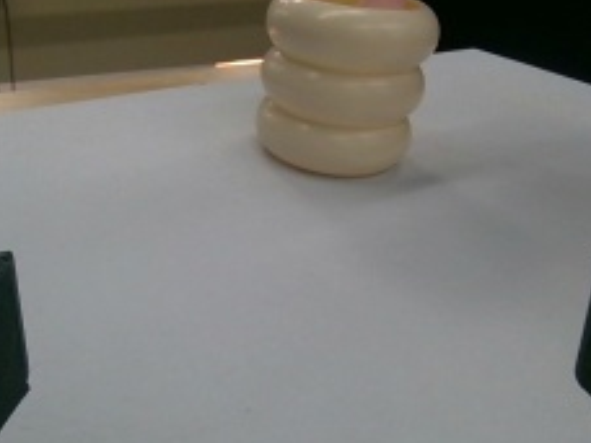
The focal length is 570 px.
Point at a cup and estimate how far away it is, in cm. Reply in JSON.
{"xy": [348, 79], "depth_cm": 32.0}
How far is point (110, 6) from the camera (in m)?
1.492
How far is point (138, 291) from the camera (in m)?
0.246
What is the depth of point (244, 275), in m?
0.262
